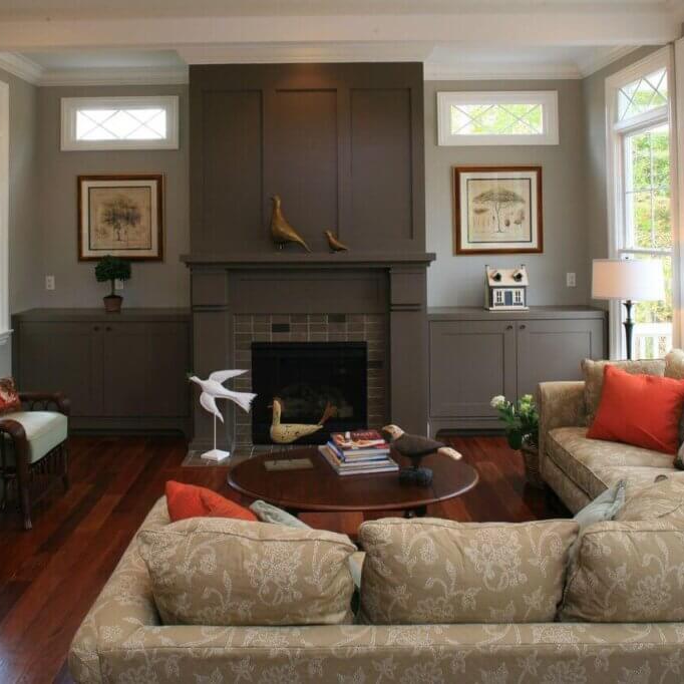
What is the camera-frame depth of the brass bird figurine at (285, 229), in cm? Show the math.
Edges: (273, 196), (307, 252)
Real size across the line of sight ≈ 44.8 cm
Size in the image = sqrt((307 - 273)^2 + (252 - 196)^2) = 66 px
Focal length ≈ 810 px
Depth = focal length * real size / size in the image = 810 * 44.8 / 66 = 549.8 cm
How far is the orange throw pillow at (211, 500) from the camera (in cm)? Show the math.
Edges: (168, 514), (255, 514)
Real size across the line of sight ≈ 23.1 cm
Size in the image = 255 - 168 = 87 px
Depth = focal length * real size / size in the image = 810 * 23.1 / 87 = 215.1 cm
